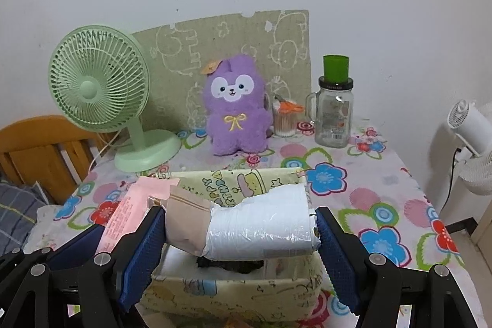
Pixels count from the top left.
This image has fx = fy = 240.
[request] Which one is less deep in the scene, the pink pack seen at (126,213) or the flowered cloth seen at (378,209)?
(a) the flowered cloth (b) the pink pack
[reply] b
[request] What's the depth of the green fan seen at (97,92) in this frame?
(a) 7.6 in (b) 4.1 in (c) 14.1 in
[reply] c
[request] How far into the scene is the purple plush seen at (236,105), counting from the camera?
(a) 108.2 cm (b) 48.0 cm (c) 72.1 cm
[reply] b
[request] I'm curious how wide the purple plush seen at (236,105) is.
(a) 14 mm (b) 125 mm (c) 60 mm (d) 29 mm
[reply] b
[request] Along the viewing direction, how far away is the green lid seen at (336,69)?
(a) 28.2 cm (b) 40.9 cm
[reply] b
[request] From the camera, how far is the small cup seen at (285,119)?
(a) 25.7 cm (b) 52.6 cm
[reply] b
